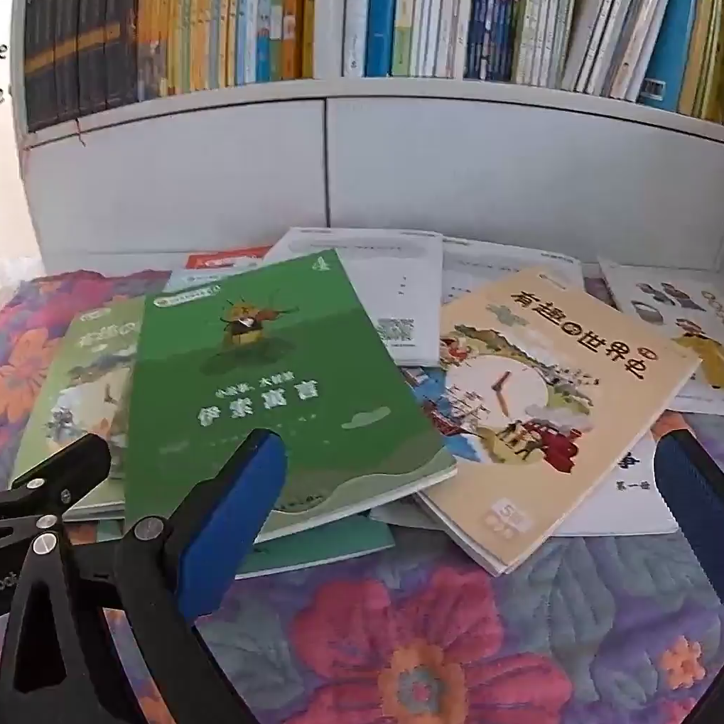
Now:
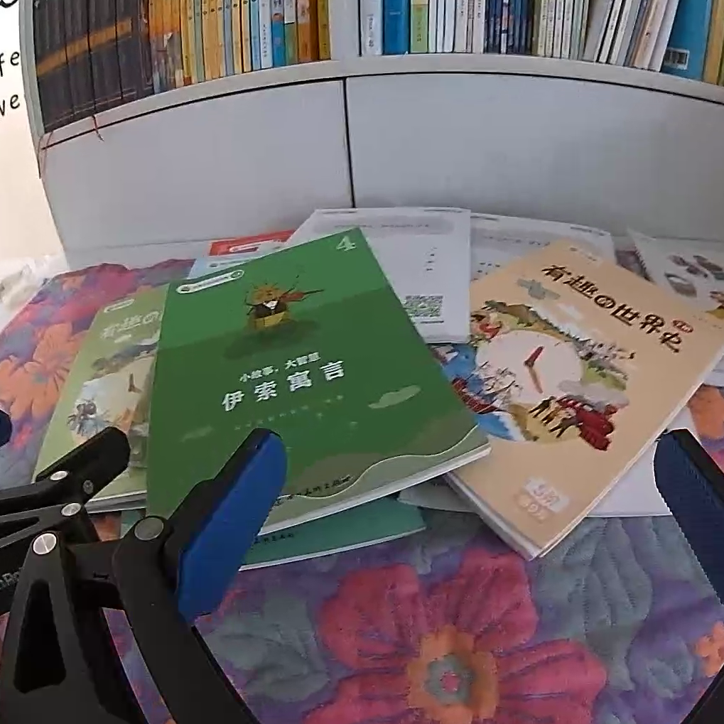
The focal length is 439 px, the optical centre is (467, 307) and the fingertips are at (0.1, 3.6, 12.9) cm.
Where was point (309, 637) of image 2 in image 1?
[283, 648]
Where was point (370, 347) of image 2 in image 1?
[343, 367]
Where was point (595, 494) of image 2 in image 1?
[558, 514]
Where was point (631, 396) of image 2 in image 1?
[595, 421]
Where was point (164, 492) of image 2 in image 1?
[142, 503]
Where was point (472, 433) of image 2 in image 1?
[440, 454]
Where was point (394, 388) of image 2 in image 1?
[366, 409]
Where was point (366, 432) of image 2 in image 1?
[339, 451]
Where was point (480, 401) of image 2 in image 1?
[449, 424]
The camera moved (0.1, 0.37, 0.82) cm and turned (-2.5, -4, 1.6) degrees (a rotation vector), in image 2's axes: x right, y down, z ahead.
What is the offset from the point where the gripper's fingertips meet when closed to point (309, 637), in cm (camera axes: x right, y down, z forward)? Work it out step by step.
Same point in image 1: (283, 648)
Lens distortion: too large to triangulate
Depth by eye: about 13.8 cm
Right of the camera: about -6.7 cm
Down from the camera: about 14.0 cm
Offset = (right, down, depth) - fingertips = (-6.7, 14.0, 13.8) - (0.1, 3.6, 12.9) = (-6.8, 10.4, 0.9) cm
Between the fingers? no
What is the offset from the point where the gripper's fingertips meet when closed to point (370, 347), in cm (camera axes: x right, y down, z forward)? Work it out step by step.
Same point in image 1: (343, 367)
Lens distortion: small
Corrected for the turn = (343, 367) rotated by (2.5, 4, -1.6) degrees = (377, 350)
Parallax in x = 377 - 370 = 7 px, too small to triangulate
Depth by eye: about 24.0 cm
Right of the camera = (x - centre x) * depth / focal length = (370 - 467) * 24.0 / 439 = -5.3 cm
Down from the camera = (y - centre y) * depth / focal length = (347 - 307) * 24.0 / 439 = 2.2 cm
Offset = (right, down, depth) - fingertips = (-5.3, 2.2, 24.0) - (0.1, 3.6, 12.9) = (-5.4, -1.4, 11.1) cm
Between the fingers? no
